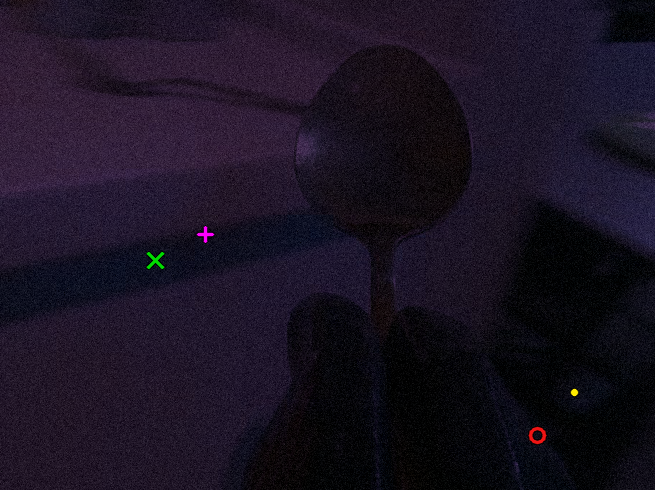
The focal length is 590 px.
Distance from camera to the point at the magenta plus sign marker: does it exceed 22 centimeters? yes
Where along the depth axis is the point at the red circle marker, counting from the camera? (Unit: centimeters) 6.4 centimeters
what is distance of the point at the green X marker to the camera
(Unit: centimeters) 29.0 centimeters
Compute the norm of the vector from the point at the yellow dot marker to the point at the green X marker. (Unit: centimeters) 72.0 centimeters
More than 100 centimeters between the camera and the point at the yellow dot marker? no
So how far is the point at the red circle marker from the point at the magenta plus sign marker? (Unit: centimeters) 25.2 centimeters
